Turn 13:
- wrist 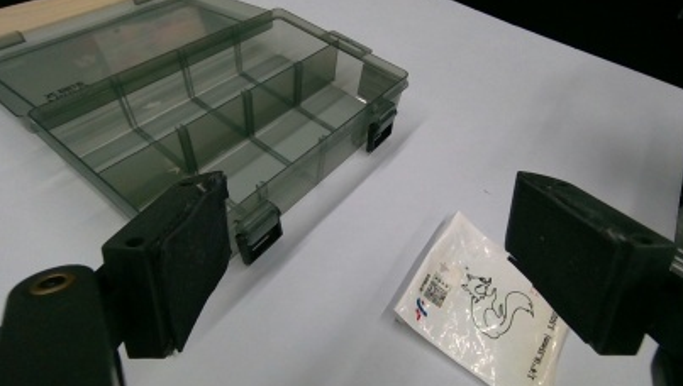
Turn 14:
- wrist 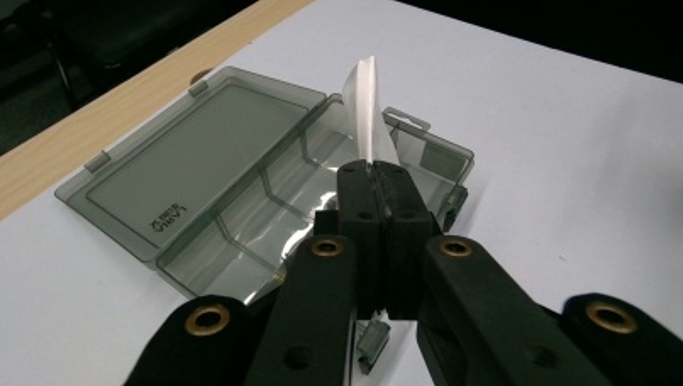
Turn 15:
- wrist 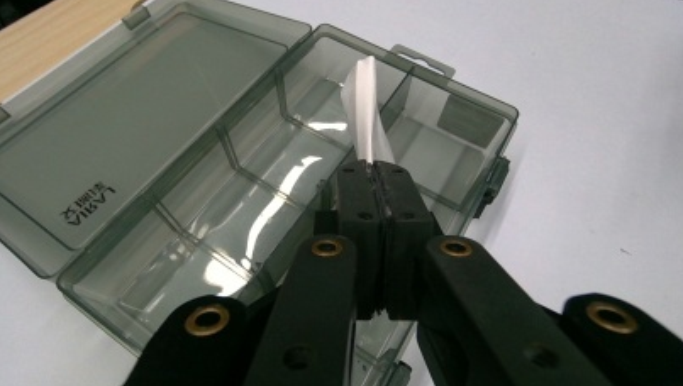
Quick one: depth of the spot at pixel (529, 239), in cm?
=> 20.6cm
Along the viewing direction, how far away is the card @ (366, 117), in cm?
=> 11.8cm
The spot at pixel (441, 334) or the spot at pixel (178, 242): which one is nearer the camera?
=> The spot at pixel (441, 334)
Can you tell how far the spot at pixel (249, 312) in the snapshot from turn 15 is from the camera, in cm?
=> 6.4cm
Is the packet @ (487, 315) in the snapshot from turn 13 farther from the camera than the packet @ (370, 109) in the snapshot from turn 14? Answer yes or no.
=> Yes
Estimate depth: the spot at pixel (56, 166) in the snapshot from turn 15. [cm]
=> 21.0cm
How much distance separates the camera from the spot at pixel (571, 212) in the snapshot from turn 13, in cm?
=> 7.9cm
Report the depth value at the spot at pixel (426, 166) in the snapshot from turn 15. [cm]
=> 22.7cm
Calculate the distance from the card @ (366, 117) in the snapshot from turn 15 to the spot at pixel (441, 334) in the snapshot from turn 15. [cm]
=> 7.1cm
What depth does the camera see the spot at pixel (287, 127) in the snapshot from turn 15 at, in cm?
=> 23.6cm
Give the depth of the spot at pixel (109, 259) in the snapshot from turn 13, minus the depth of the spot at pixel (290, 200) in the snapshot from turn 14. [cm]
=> -23.1cm
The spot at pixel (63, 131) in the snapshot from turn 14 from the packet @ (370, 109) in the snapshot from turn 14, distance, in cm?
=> 39.3cm
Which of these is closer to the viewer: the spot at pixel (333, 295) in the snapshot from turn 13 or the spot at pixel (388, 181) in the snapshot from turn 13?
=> The spot at pixel (333, 295) in the snapshot from turn 13
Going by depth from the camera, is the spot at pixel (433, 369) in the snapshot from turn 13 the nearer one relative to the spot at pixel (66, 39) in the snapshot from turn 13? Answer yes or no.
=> Yes
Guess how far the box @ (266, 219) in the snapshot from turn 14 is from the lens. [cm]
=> 28.6cm
